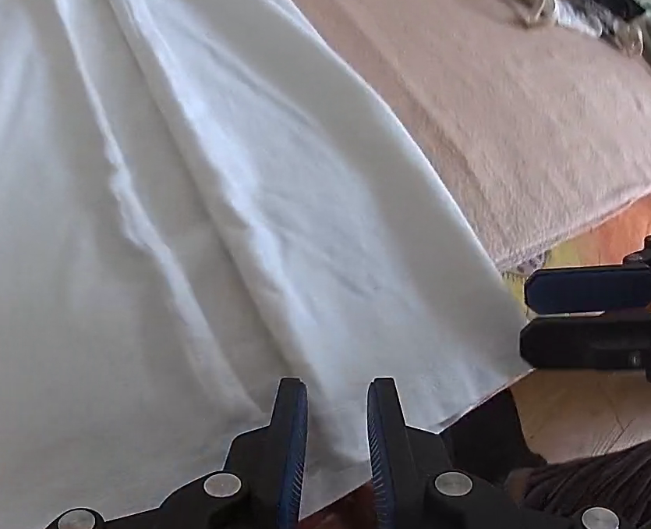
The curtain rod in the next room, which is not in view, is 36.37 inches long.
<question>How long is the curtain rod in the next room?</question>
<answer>The curtain rod is 36.37 inches long.</answer>
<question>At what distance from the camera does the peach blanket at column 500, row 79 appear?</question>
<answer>Maybe 28.3 centimetres.</answer>
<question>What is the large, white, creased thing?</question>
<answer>It is a piece of white cloth.</answer>
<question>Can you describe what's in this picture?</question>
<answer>A creased white cloth is spread over a pinkish-beige fabric surface, with black gripper jaws at the bottom and another dark pair of jaws at the right.</answer>
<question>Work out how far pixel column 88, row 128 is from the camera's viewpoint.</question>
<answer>That's 15.0 centimetres.</answer>
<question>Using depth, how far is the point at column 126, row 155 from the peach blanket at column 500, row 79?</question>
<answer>~24.1 centimetres</answer>
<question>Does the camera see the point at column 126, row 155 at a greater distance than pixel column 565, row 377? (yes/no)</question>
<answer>no</answer>
